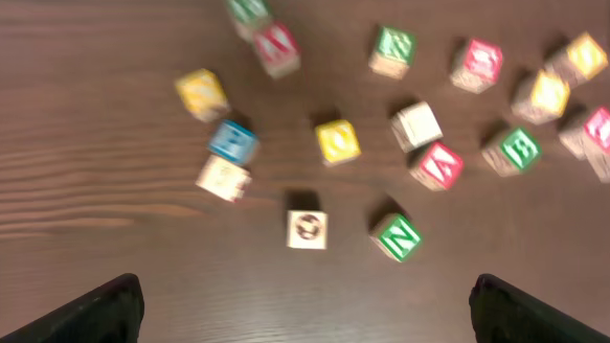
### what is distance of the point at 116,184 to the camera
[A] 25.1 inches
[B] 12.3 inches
B

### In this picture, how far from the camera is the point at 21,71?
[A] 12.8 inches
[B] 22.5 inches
A

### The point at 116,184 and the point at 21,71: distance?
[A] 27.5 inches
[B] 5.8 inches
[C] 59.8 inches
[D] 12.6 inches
B

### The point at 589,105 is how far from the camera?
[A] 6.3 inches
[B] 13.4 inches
B

